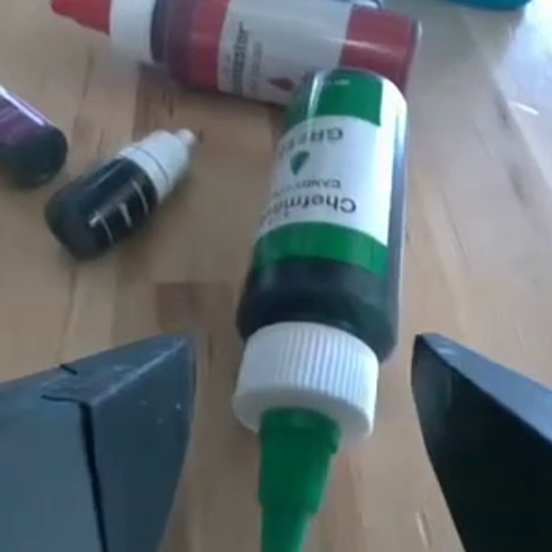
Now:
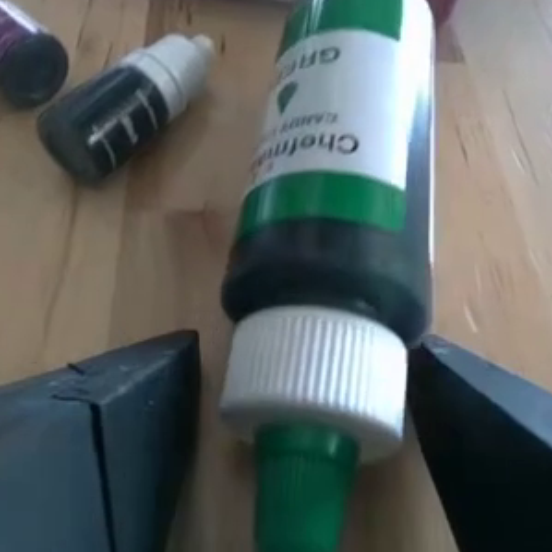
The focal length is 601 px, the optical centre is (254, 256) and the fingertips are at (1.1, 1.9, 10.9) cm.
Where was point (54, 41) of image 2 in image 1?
[58, 132]
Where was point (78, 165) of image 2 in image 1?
[79, 243]
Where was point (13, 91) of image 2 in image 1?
[17, 175]
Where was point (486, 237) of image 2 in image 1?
[425, 309]
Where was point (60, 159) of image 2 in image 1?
[62, 238]
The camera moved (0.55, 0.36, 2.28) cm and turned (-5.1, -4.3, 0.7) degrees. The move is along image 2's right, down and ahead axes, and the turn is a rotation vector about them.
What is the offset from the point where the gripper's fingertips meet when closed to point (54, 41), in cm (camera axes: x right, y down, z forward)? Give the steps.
Match in image 1: (58, 132)
Lens distortion: small
With the camera's turn undone = (58, 132) rotated by (5.1, 4.3, -0.7) degrees = (101, 81)
Shift in x = 101 - 54 = 47 px
Pixels from centre = 101 - 254 = -153 px
Depth = (focal length · move right - pixels from centre · move ahead) / shift = (601 · 0.55 - (-153) · 2.28) / 47 = (330.55 - (-348.84)) / 47 = 679.39 / 47 = 14.5 cm
Right of the camera = (x - centre x) · depth / focal length = (54 - 254) · 14.5 / 601 = -4.8 cm
Down from the camera = (y - centre y) · depth / focal length = (41 - 256) · 14.5 / 601 = -5.2 cm
From the fingertips = (right, down, depth) - fingertips = (-4.8, -5.2, 14.5) - (1.1, 1.9, 10.9) = (-5.9, -7.1, 3.6) cm
Is that point where the fingertips would close? no
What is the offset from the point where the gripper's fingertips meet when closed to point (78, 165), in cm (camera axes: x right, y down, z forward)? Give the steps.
Match in image 1: (79, 243)
Lens distortion: small
With the camera's turn undone = (79, 243) rotated by (5.1, 4.3, -0.7) degrees = (126, 192)
Shift in x = 126 - 78 = 48 px
Pixels from centre = 126 - 254 = -128 px
Depth = (focal length · move right - pixels from centre · move ahead) / shift = (601 · 0.55 - (-128) · 2.28) / 48 = (330.55 - (-291.84)) / 48 = 622.39 / 48 = 13.0 cm
Right of the camera = (x - centre x) · depth / focal length = (78 - 254) · 13.0 / 601 = -3.8 cm
Down from the camera = (y - centre y) · depth / focal length = (165 - 256) · 13.0 / 601 = -2.0 cm
From the fingertips = (right, down, depth) - fingertips = (-3.8, -2.0, 13.0) - (1.1, 1.9, 10.9) = (-4.9, -3.9, 2.1) cm
Is that point where the fingertips would close? no
